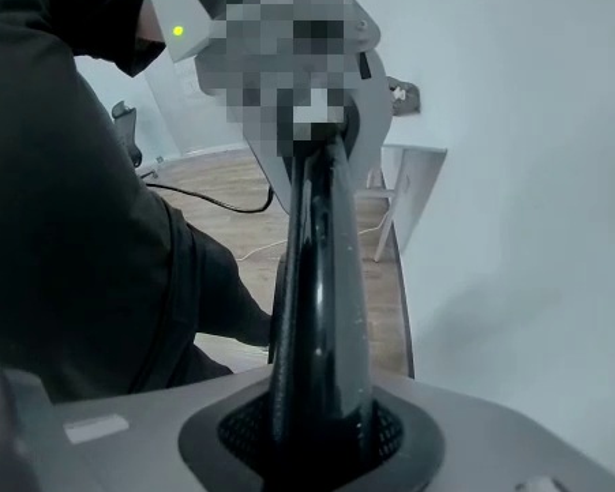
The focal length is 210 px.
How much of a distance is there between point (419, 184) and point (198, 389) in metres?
1.075

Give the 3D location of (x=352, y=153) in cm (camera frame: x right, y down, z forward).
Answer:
(2.9, -6.1, 12.7)

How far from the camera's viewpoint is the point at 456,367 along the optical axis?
494 mm

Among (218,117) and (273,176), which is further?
(218,117)

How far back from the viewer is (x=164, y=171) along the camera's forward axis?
103.79 inches

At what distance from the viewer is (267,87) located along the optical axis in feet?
0.331

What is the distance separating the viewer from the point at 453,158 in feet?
1.900

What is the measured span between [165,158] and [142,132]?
53.0 cm

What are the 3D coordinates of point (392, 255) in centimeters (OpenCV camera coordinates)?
(55.7, 5.9, 129.0)

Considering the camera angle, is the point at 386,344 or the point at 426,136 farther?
the point at 386,344

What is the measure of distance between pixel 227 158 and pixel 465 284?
273.5 centimetres

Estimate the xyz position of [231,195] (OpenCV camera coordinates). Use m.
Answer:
(-0.740, -0.494, 1.930)

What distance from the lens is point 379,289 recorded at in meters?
1.160

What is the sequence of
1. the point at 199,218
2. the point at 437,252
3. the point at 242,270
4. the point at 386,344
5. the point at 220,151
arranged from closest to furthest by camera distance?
the point at 437,252, the point at 386,344, the point at 242,270, the point at 199,218, the point at 220,151

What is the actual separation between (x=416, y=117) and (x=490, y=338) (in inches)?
35.88

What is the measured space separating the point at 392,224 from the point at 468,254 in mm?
929

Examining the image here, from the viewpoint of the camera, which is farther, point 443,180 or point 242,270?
point 242,270

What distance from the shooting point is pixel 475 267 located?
0.473 metres

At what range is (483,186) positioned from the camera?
1.428ft

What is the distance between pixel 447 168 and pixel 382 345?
0.882 meters

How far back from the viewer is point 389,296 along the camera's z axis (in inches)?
44.28

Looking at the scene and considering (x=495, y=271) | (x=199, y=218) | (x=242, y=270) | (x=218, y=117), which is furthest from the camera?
(x=218, y=117)

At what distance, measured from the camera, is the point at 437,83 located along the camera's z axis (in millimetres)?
606
